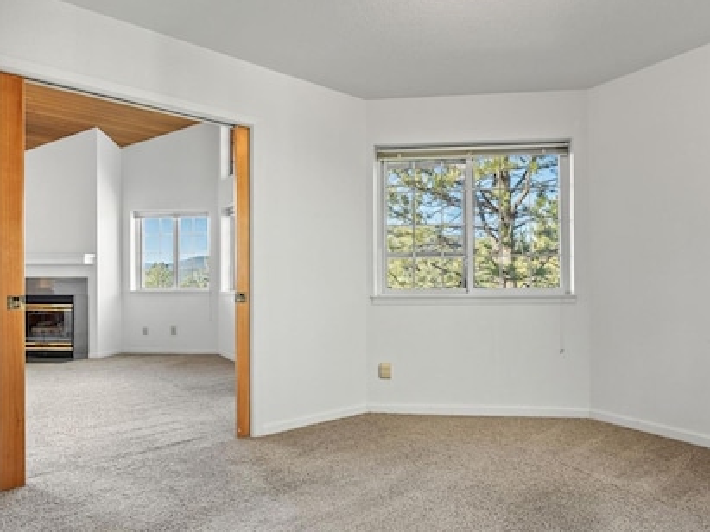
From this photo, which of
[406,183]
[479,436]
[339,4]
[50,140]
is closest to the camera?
[339,4]

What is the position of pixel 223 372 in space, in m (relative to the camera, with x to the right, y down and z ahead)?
(-1.33, 1.10, 5.87)

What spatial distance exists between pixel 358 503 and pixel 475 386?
5.67 feet

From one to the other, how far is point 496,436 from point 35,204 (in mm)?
6579

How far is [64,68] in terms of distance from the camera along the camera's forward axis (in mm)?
2797

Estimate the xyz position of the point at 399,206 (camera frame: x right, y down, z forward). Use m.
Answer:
(0.35, -0.44, 4.11)

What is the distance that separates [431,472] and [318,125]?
92.8 inches

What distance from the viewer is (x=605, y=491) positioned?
7.81ft

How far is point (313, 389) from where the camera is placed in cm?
374

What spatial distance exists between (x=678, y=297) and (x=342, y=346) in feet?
7.19

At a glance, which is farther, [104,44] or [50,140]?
[50,140]

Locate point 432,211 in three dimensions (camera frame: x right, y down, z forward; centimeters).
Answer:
(58, -40, 407)

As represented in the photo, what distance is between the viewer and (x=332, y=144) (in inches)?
153

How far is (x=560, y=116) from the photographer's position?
3773 millimetres

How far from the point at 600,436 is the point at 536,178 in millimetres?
1796

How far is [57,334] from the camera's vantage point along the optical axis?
7204 mm

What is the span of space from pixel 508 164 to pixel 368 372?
182 centimetres

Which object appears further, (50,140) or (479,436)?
(50,140)

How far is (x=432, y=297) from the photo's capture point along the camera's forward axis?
12.9 ft

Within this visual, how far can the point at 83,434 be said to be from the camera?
361cm

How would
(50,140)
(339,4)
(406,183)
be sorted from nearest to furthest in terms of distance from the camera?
(339,4), (406,183), (50,140)

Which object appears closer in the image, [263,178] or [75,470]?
[75,470]

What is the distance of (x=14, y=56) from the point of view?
2.66m
